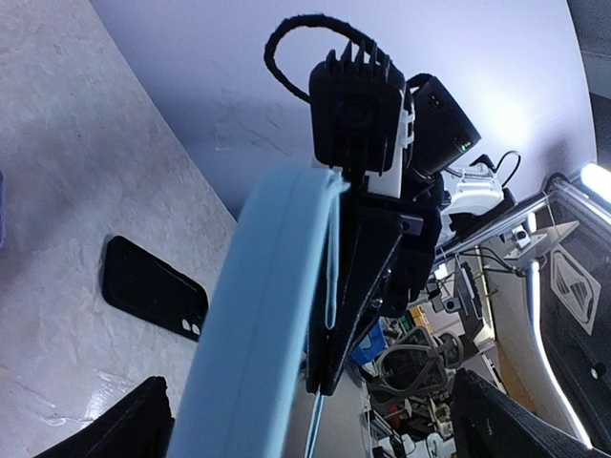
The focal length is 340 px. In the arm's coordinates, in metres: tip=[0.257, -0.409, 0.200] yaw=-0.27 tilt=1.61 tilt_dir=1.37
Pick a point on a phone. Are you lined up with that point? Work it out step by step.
Phone: pixel (140, 285)
Where the gripper would land, going straight down: (42, 456)
Gap right in the image ≈ -0.013 m (as if seen from straight overhead; perspective puts the point's pixel right of the landing spot)
Gap up in the image ≈ 0.196 m
Image right, in the arm's axes = (cos(yaw), sin(yaw)) = (cos(-0.27), sin(-0.27)) = (0.964, -0.267)
Image up, in the arm's axes = (-sin(yaw), cos(yaw)) = (0.267, 0.964)
Move = gap right × image right + gap up × image up = -0.013 × (0.964, -0.267) + 0.196 × (0.267, 0.964) = (0.040, 0.192) m
Target = tip + move = (0.257, -0.409) + (0.040, 0.192) = (0.297, -0.217) m
Distance to move = √(0.040² + 0.192²) = 0.196 m
Lined up (within 0.02 m)? 0.196 ≥ 0.02, so no
